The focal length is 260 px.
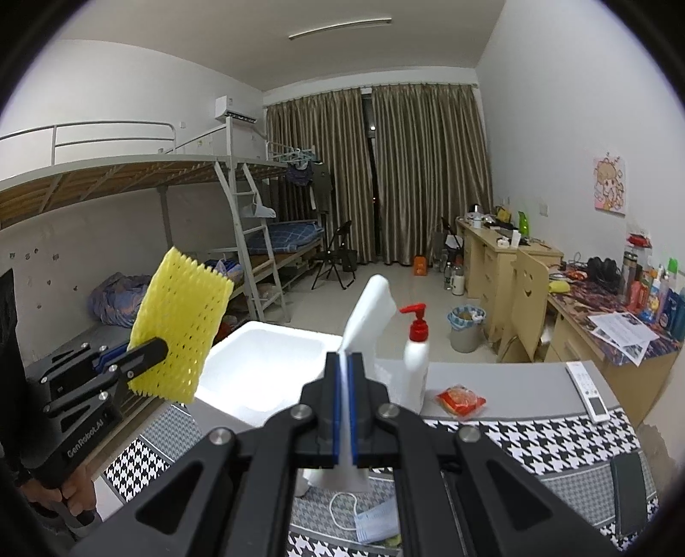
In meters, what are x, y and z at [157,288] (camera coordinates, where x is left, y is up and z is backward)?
(0.129, 0.003, -0.150)

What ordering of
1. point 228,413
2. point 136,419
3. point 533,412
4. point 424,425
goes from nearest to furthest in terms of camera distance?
point 424,425 < point 228,413 < point 533,412 < point 136,419

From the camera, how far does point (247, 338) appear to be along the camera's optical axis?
1.279ft

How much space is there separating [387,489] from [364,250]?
3.751 meters

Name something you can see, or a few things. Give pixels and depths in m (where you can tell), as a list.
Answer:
- remote (589, 390)
- red snack packet (460, 398): 0.390 m
- blue face mask (377, 522)
- houndstooth cloth (534, 441): 0.285 m
- dark phone (629, 492)
- white pump bottle (416, 360): 0.348 m

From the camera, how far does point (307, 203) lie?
12.659ft

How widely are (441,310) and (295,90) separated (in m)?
3.913

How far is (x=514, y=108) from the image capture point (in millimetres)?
1741

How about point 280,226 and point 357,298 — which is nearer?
point 357,298

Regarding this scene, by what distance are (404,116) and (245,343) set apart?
12.554ft

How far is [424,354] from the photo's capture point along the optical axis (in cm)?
35.0

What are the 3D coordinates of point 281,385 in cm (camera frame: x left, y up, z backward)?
(10.4, -15.8, -41.5)

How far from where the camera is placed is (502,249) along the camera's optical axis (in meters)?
1.505

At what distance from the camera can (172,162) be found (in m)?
1.258

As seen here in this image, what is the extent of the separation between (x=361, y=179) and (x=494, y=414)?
12.079 ft

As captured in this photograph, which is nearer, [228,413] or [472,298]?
[228,413]

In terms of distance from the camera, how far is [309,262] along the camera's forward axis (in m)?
3.595

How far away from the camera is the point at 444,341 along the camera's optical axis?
1894 millimetres
